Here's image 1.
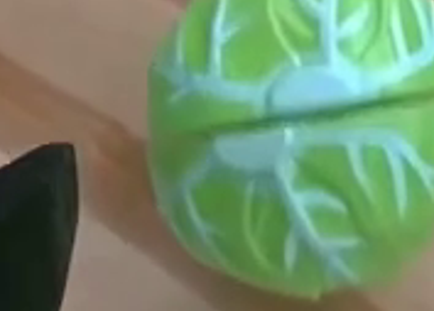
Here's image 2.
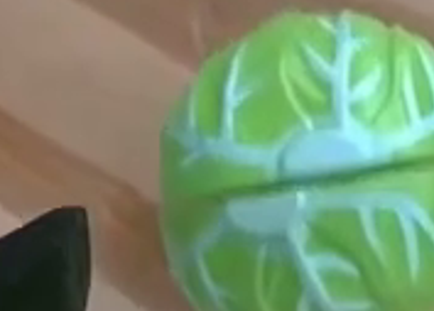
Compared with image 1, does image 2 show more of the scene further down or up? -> up
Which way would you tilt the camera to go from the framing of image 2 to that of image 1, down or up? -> down
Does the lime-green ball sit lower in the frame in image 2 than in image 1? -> yes
